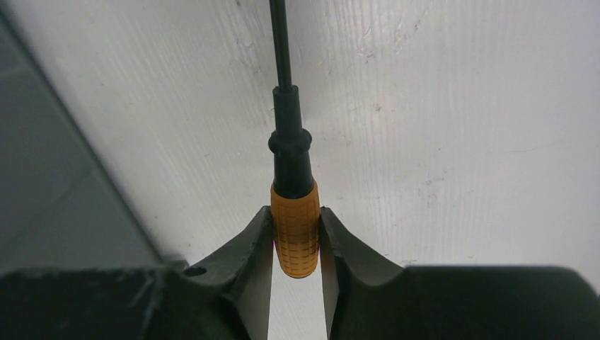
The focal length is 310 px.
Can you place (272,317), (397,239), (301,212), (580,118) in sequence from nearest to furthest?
1. (301,212)
2. (580,118)
3. (397,239)
4. (272,317)

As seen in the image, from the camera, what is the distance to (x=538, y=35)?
0.18 metres

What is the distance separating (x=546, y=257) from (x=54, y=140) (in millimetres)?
415

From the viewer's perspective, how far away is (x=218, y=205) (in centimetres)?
24.8

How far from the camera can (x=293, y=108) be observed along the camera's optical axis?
108mm

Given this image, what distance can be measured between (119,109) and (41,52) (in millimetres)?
50

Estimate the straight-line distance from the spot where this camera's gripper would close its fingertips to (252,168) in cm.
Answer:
8.9

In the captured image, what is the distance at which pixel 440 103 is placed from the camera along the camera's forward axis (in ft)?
0.66

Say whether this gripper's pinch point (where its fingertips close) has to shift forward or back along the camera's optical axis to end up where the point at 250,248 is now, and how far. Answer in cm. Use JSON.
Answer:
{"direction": "back", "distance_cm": 5.9}

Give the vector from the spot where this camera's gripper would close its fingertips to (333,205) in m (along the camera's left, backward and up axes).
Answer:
(-0.028, -0.101, -0.009)

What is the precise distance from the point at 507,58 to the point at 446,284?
207 mm

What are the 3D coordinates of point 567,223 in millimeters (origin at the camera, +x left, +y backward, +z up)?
(-234, -266, -44)

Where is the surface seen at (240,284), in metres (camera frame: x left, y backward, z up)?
(0.012, -0.062, -0.023)

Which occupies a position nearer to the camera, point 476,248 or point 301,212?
point 301,212

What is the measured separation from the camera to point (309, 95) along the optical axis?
0.649ft

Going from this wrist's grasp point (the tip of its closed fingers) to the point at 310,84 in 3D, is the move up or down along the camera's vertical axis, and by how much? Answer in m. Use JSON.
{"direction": "up", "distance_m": 0.074}

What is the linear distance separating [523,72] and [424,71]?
63 millimetres

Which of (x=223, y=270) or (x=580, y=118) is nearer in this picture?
(x=223, y=270)

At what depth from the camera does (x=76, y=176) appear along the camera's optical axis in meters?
0.20

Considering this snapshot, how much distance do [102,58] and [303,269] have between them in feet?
0.56

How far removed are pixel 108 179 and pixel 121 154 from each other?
0.02 meters

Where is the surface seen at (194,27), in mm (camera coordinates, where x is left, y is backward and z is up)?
(61, -174, 83)

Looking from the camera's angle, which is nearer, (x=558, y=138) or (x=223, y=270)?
(x=223, y=270)

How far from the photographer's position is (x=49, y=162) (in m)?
0.18

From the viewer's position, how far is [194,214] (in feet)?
0.83

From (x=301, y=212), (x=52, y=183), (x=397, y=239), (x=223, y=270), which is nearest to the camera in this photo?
(x=223, y=270)

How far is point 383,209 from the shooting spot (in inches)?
9.99
